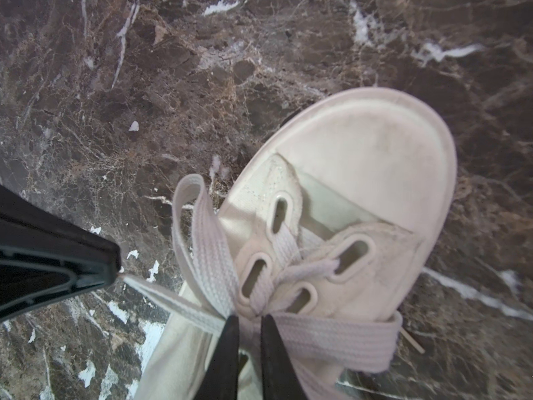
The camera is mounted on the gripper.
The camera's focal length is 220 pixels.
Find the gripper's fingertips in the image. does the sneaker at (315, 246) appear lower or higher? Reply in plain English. In the image, the sneaker at (315, 246) appears higher than the gripper's fingertips.
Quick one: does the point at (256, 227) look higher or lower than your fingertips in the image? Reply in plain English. The point at (256, 227) is higher in the image.
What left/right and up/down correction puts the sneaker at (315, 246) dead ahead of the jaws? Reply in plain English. 3.0 cm right and 2.5 cm up should do it.
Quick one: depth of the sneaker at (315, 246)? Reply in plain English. Around 10.1 cm.
